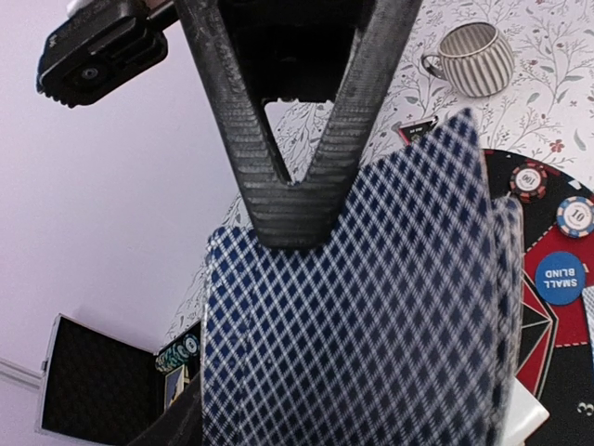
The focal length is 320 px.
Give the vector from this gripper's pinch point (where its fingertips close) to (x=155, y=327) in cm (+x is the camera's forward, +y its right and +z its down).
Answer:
(50.6, -29.4, 17.7)

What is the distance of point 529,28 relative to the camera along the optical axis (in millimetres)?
333

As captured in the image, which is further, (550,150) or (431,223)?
(550,150)

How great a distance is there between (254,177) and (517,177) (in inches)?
11.95

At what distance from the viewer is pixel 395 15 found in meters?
0.060

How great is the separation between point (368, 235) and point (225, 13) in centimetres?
6.1

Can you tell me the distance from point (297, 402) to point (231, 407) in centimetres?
1.7

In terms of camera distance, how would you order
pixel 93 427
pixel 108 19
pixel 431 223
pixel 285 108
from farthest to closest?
pixel 285 108 → pixel 93 427 → pixel 108 19 → pixel 431 223

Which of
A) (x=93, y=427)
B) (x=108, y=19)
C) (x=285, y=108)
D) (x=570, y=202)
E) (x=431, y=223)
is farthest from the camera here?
(x=285, y=108)

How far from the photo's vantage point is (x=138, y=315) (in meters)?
0.575

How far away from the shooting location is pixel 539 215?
240 millimetres

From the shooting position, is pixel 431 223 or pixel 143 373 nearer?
pixel 431 223

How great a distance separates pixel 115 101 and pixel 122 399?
1.738ft

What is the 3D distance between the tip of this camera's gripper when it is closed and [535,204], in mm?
288

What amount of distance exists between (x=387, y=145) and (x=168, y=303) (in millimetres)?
521

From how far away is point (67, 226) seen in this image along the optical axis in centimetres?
47.6

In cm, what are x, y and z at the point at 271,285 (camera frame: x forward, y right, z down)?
(7.2, -0.5, 1.5)

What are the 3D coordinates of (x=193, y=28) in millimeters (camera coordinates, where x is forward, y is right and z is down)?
(62, -24, -44)

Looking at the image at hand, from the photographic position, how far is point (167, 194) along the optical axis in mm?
592

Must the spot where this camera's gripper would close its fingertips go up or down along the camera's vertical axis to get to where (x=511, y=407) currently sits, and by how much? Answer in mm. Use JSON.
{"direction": "down", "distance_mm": 99}

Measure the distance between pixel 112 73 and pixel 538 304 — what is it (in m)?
0.331

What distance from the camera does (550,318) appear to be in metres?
0.196

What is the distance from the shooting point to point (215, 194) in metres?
0.657

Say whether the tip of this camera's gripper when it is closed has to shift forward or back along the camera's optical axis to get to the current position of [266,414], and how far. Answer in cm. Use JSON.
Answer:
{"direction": "back", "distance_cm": 3.1}

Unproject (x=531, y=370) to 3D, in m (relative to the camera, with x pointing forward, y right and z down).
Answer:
(0.187, 0.193, 0.123)

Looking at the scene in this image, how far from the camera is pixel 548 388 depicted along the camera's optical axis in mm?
169

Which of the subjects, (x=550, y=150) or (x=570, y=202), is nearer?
(x=570, y=202)
